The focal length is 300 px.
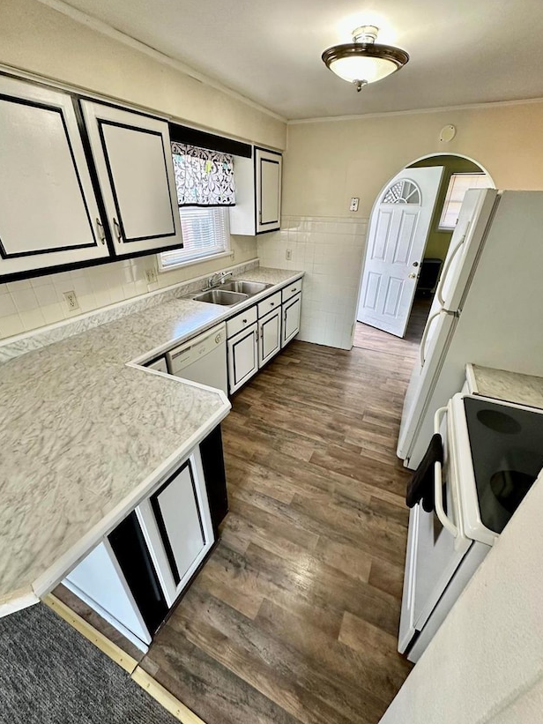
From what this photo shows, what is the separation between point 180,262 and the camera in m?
2.66

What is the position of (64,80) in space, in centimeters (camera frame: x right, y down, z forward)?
(-94, -129, 139)

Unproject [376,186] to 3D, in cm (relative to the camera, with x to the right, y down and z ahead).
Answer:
(105, -174, 300)

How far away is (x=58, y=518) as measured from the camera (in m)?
0.81

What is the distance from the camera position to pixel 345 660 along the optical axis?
125 cm

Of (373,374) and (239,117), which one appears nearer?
(239,117)

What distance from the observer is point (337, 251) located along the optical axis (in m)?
3.39

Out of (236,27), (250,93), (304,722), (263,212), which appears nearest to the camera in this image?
(304,722)

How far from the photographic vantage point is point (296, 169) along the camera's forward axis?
3305 millimetres

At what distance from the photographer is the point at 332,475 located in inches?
81.4

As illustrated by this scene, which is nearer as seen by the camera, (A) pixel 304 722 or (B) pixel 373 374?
(A) pixel 304 722

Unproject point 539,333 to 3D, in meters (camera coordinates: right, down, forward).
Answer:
(1.32, -0.14, 1.47)

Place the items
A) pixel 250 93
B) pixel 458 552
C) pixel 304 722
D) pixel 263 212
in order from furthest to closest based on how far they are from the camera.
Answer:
1. pixel 263 212
2. pixel 250 93
3. pixel 304 722
4. pixel 458 552

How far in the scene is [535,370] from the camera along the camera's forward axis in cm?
155

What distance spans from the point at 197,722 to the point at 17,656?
0.81 m

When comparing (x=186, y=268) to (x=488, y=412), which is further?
(x=186, y=268)

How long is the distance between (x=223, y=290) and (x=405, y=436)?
205cm

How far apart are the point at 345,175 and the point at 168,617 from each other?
12.3 ft

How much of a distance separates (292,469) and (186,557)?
3.02 feet

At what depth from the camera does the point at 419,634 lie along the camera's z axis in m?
1.15

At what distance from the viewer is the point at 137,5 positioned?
1332 mm

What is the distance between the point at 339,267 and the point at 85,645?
350cm

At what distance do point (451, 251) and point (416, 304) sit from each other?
4.08m
